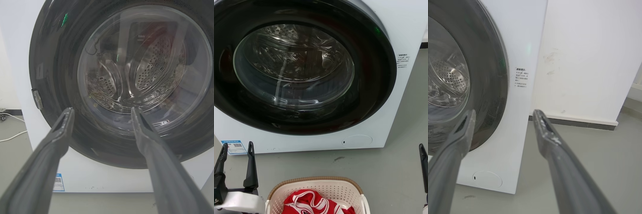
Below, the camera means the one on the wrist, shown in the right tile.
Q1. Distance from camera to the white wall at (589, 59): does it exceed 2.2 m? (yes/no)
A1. no

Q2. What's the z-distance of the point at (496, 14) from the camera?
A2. Its depth is about 0.286 m.

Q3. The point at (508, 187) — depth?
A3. Somewhere near 0.553 m.

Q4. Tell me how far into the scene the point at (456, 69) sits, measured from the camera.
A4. That's 0.368 m.

